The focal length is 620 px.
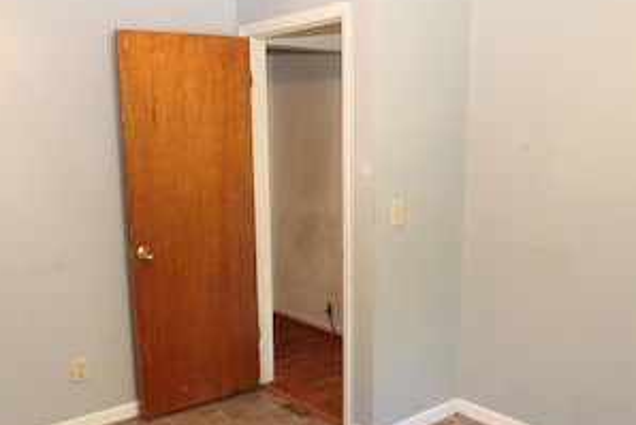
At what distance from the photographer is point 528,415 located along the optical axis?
9.86ft

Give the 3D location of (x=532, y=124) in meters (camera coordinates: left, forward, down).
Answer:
(-0.94, 2.90, -0.38)

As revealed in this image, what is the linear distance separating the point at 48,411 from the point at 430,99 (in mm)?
2347

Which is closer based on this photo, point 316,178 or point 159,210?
point 159,210

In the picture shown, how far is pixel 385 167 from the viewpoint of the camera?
2.78m

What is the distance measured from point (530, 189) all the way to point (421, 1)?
97 centimetres

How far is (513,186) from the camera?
2987 millimetres

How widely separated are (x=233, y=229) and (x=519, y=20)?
1.69m

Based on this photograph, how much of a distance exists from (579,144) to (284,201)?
2.59m

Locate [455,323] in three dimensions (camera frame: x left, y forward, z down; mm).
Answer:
(-687, 3214, 577)

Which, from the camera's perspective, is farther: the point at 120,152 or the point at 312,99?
the point at 312,99

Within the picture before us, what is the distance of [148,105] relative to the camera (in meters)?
2.95

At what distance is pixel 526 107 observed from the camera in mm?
2913

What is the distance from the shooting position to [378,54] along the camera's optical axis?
2690 millimetres

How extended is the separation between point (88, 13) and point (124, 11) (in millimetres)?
186

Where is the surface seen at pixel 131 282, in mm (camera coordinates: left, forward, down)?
(962, 3043, 363)

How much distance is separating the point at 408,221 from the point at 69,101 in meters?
1.67

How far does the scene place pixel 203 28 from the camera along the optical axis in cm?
327

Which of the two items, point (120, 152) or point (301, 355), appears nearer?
point (120, 152)

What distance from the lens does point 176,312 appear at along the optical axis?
10.3 ft

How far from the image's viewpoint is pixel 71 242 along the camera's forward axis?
2.86 metres
